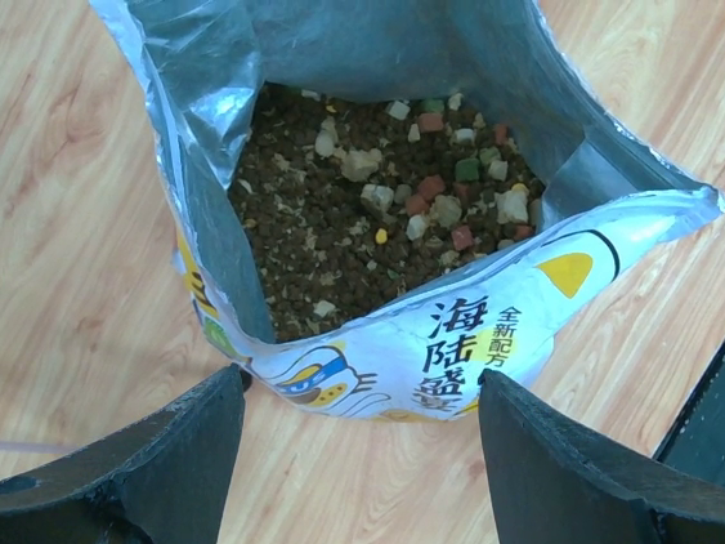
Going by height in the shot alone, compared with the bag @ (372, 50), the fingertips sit lower.
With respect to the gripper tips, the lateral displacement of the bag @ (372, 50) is 0.4 centimeters right.
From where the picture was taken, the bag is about 27.6 centimeters away.
